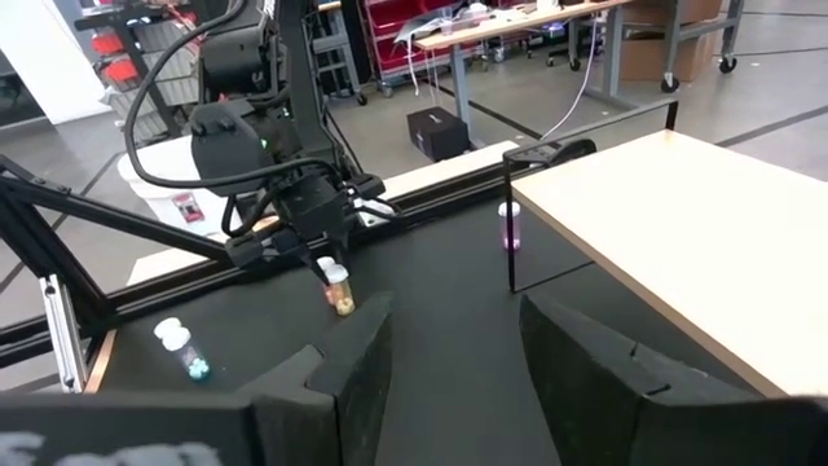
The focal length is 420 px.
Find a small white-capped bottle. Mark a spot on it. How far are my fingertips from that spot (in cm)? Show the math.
Where the fingertips would meet: pixel (456, 306), depth ≈ 10.9 cm
Small white-capped bottle: pixel (171, 332), depth ≈ 44.7 cm
Forward = object depth − fingertip depth = 44.7 − 10.9 = 33.8 cm
Right of the fingertips ≈ -27.4 cm
Down from the fingertips ≈ 8.6 cm
Total distance = √(forward² + right² + down²) = √(33.8² + (-27.4)² + 8.6²) = 44.4 cm
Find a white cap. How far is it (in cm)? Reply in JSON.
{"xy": [334, 272], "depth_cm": 49.2}
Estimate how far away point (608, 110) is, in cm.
301.2
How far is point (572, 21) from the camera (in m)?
3.681
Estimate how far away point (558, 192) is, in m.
0.385
